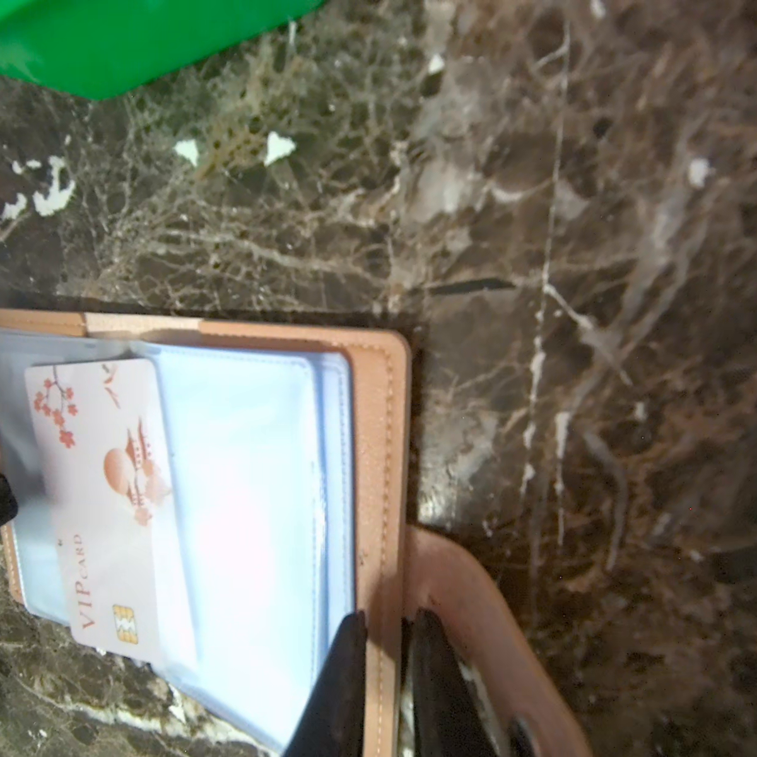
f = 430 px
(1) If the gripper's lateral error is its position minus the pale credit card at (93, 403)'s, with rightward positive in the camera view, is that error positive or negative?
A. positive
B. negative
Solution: A.
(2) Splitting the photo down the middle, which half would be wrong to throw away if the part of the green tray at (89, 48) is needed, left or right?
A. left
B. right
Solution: A.
